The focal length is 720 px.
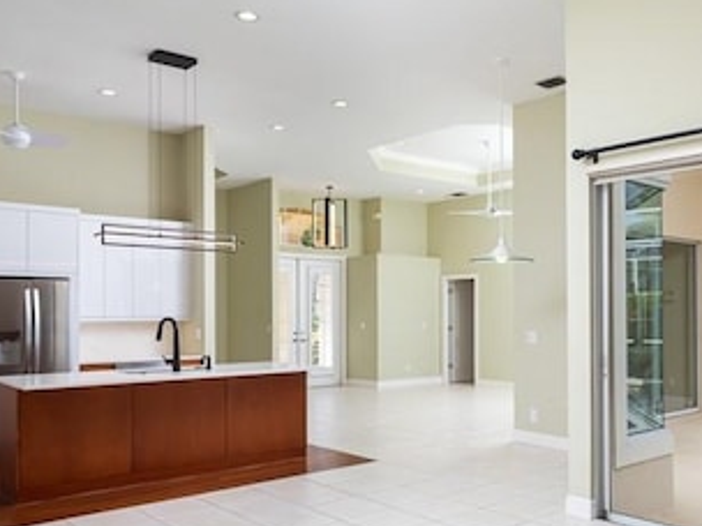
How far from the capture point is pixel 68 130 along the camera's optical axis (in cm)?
823

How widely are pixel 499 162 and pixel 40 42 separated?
7068 millimetres

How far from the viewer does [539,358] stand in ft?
22.7

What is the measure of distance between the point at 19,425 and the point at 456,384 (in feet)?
29.6

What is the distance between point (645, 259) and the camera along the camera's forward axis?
459cm

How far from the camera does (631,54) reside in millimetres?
4330

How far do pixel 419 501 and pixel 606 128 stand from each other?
9.38ft

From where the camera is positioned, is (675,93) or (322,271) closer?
(675,93)

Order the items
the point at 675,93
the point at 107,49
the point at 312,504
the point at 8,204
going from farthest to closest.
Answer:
the point at 8,204, the point at 107,49, the point at 312,504, the point at 675,93

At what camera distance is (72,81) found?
7.10m

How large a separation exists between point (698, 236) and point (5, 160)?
21.7 feet

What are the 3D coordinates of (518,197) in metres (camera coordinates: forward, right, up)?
(7.28, 1.74, 0.67)

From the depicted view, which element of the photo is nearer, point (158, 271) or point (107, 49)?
point (107, 49)

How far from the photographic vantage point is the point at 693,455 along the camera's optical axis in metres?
4.34

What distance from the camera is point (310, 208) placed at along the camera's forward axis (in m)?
13.0

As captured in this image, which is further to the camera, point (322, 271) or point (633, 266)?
point (322, 271)

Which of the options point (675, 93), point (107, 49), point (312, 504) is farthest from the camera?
point (107, 49)

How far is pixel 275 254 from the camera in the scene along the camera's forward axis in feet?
37.3

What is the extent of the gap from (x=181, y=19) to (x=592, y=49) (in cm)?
293

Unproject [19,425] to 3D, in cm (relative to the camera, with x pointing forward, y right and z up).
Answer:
(543, -232, -118)

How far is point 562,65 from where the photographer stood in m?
6.10

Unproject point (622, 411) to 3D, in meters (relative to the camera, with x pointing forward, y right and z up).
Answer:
(4.47, 1.80, -0.99)

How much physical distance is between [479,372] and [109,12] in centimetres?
926
